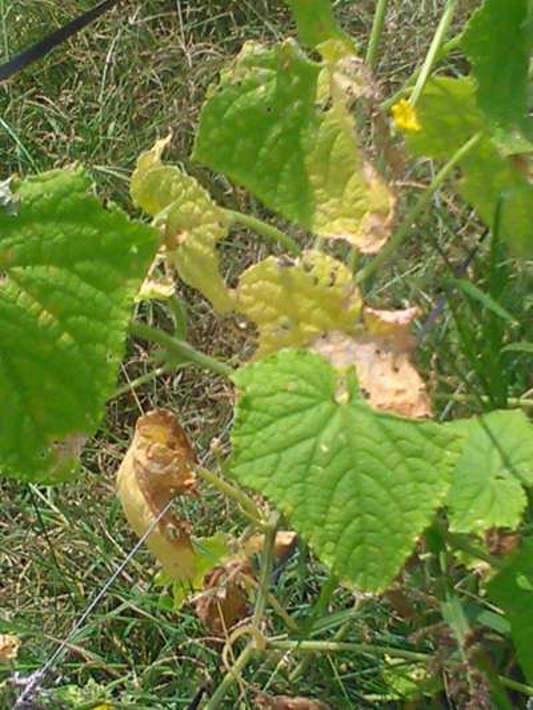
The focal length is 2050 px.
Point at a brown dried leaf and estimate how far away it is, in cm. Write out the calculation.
Location: (157, 488)
Endpoints: (151, 412), (171, 578)
Span in pixels = √((171 − 151)² + (578 − 412)²) = 167 px
Physical span ≈ 9.5 cm
Depth = focal length × physical span / span in pixels = 2050 × 9.5 / 167 = 116.6 cm
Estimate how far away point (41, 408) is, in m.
1.039
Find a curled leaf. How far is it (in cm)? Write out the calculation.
Location: (295, 147)
Endpoints: (228, 72), (383, 243)
Span in pixels = √((383 − 228)² + (243 − 72)²) = 231 px
Physical span ≈ 12.8 cm
Depth = focal length × physical span / span in pixels = 2050 × 12.8 / 231 = 113.6 cm
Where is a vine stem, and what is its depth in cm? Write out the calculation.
Location: (257, 614)
Endpoints: (215, 708), (279, 513)
Span in pixels = √((279 − 215)² + (708 − 513)²) = 205 px
Physical span ≈ 11.8 cm
Depth = focal length × physical span / span in pixels = 2050 × 11.8 / 205 = 118.0 cm
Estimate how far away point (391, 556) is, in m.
1.063
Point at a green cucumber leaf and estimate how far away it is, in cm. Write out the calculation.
Location: (339, 465)
Endpoints: (240, 369), (413, 540)
Span in pixels = √((413 − 240)² + (540 − 369)²) = 243 px
Physical span ≈ 12.8 cm
Depth = focal length × physical span / span in pixels = 2050 × 12.8 / 243 = 108.0 cm
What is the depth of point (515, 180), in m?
1.230
